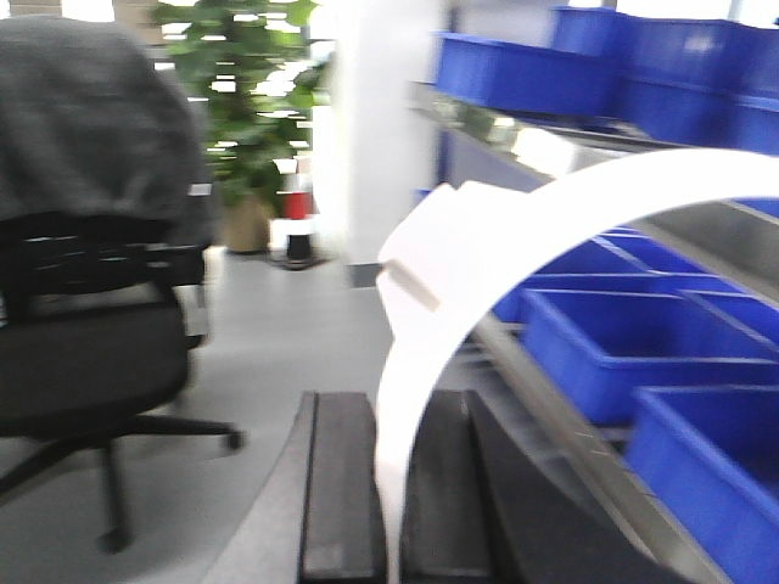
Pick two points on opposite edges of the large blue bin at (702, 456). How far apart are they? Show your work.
Physical span ~ 28.5 cm
Edge pixels: (702, 388), (702, 544)
Span in the image = 544 - 388 = 156 px
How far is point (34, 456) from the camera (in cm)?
163.5
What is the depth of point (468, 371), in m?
2.12
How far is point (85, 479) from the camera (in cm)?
164.3
